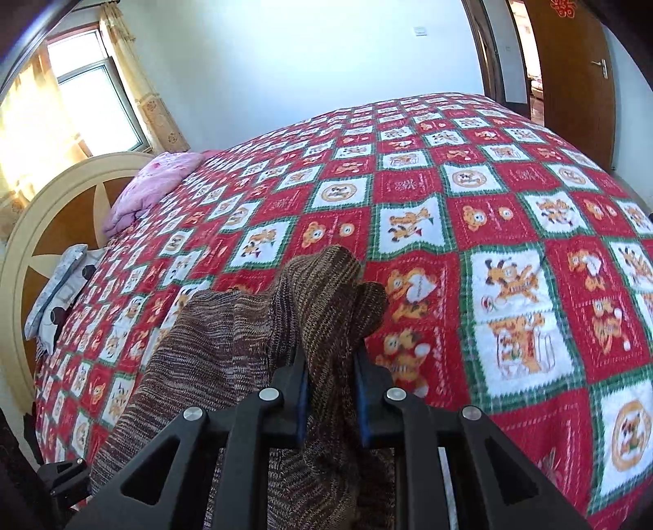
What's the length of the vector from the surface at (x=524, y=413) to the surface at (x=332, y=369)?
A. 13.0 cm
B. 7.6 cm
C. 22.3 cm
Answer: A.
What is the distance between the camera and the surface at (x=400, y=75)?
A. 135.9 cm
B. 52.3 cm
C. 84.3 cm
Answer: A.
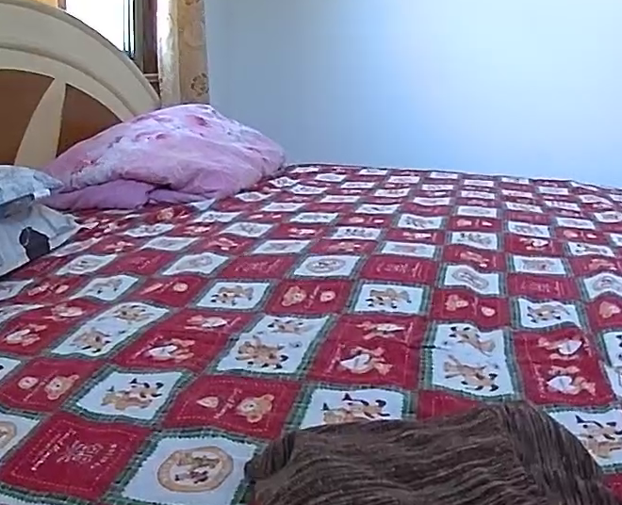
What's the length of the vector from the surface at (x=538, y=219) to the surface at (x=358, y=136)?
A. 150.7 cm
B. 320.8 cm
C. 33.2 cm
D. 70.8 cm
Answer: A.
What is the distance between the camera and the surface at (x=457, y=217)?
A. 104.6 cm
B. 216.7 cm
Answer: A.
